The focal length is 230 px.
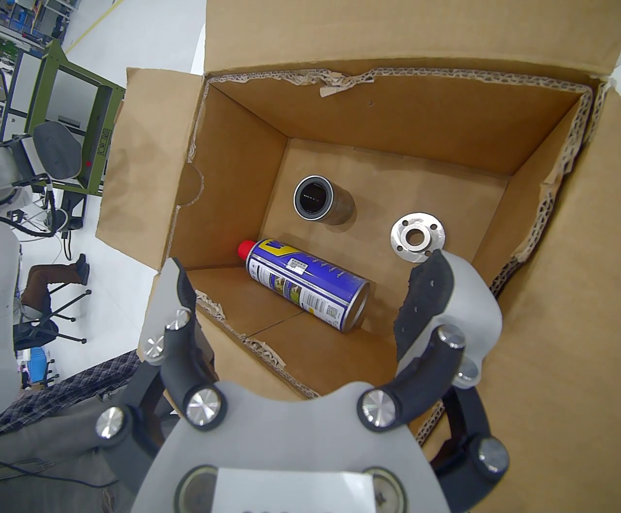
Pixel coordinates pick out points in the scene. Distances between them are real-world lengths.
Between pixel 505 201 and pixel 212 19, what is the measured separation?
319 millimetres

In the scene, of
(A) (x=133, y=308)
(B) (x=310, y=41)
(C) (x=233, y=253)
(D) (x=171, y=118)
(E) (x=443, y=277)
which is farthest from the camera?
(A) (x=133, y=308)

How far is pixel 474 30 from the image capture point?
0.106 meters

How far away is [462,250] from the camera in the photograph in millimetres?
242

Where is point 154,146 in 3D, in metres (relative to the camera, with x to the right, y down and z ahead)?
(-0.173, -0.120, 0.264)

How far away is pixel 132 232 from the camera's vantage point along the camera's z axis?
0.287 metres

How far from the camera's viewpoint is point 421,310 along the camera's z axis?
0.085m

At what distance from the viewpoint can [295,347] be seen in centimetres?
21.5

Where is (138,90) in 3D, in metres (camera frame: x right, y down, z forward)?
(-0.199, -0.194, 0.266)

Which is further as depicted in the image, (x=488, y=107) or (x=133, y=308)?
(x=133, y=308)

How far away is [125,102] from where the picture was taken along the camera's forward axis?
0.892 ft

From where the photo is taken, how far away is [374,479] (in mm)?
45

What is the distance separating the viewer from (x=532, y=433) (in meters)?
0.099

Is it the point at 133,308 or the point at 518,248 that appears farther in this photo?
the point at 133,308

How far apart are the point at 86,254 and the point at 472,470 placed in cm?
329.1

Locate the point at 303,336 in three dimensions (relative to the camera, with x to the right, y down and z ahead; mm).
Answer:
(1, 89, 236)

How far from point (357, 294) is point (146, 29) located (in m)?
2.783

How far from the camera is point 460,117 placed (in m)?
0.154

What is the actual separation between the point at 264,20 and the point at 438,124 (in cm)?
16.2

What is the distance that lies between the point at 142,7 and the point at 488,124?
10.127ft

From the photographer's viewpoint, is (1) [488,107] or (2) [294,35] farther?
(2) [294,35]

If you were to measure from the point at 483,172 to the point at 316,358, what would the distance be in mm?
252

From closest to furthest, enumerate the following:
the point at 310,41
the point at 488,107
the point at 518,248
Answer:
the point at 518,248 < the point at 488,107 < the point at 310,41
